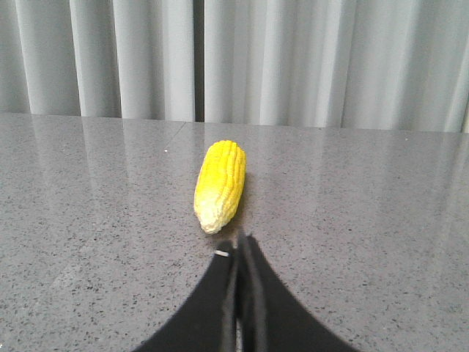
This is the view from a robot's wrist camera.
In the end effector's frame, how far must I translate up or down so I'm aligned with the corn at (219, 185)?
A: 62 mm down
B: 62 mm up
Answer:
A: 62 mm down
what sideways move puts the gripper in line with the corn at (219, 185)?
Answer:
16 mm left
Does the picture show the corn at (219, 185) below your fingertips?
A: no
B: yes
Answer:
A: no
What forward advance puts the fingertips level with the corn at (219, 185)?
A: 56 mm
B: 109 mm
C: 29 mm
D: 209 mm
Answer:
D: 209 mm
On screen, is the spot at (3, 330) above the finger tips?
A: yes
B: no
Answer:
B: no
